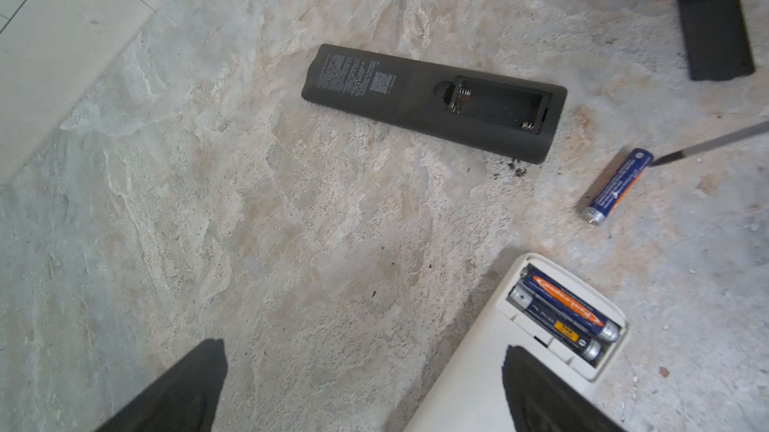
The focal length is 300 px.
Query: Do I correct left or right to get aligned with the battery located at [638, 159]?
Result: Right
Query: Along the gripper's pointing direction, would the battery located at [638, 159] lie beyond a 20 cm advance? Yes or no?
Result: No
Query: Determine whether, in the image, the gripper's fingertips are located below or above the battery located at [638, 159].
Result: Below
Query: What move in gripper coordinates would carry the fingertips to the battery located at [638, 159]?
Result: Right by 14.2 cm, up by 2.8 cm, forward by 7.9 cm
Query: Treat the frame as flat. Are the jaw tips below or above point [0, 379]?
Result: Above
